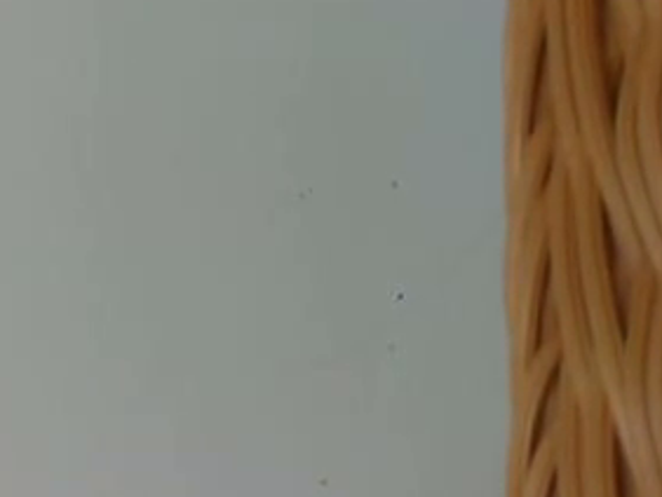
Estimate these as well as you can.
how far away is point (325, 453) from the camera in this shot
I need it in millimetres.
262
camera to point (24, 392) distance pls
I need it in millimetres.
243
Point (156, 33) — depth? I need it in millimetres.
258
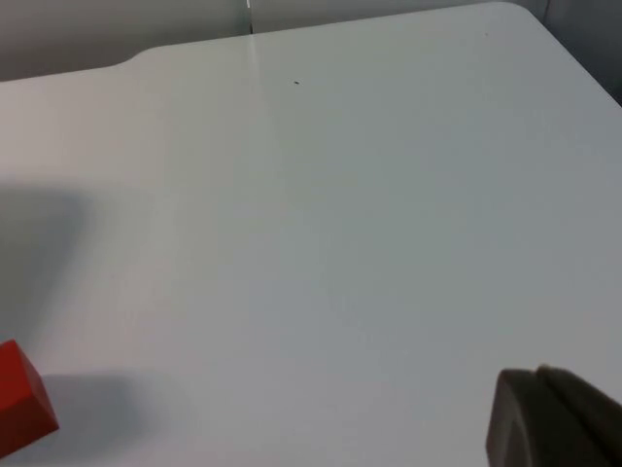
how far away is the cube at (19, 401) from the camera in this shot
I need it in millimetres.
367
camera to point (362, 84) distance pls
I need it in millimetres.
667
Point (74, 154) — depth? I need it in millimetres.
595
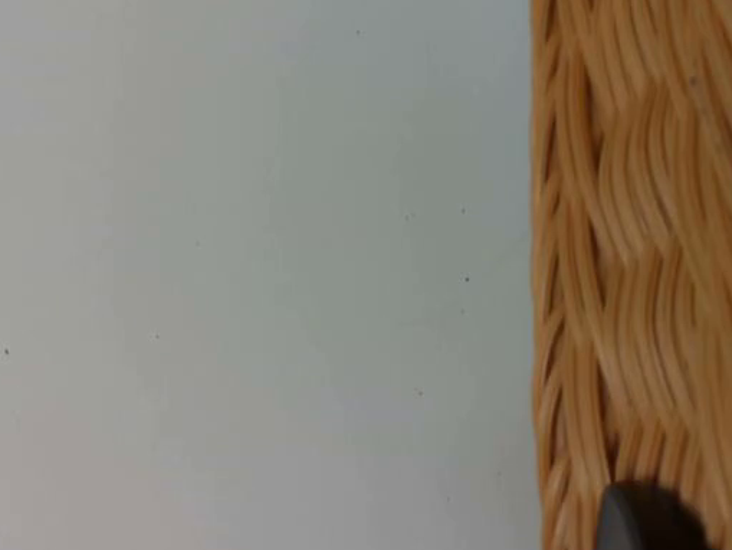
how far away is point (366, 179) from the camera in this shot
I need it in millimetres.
261
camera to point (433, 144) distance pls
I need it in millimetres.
268
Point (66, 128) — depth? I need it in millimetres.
236
